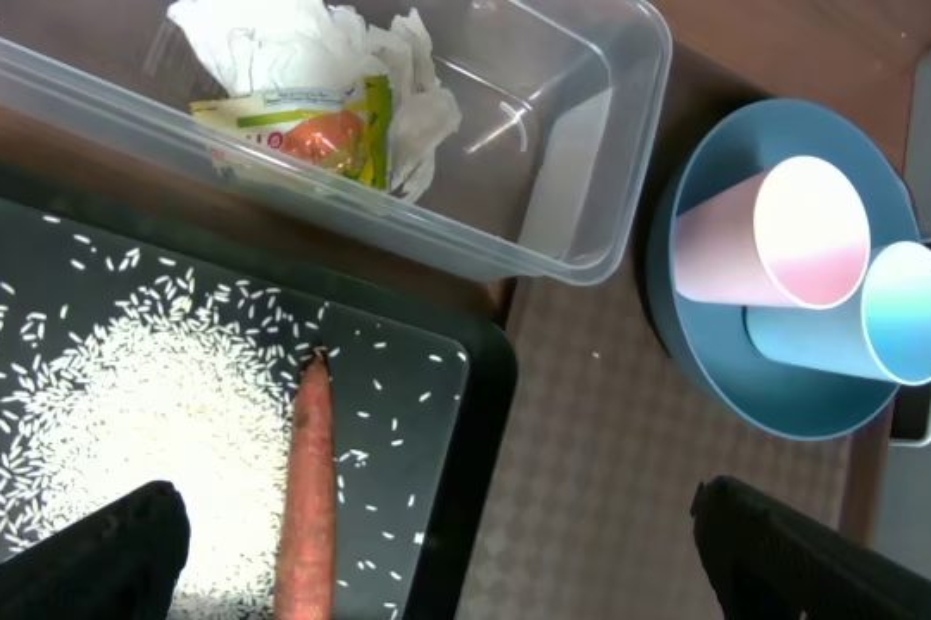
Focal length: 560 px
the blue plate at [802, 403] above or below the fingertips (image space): above
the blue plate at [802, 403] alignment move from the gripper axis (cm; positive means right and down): 22.7, 13.2
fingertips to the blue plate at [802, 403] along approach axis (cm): 21.5
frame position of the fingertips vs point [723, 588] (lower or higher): higher
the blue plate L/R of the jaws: right
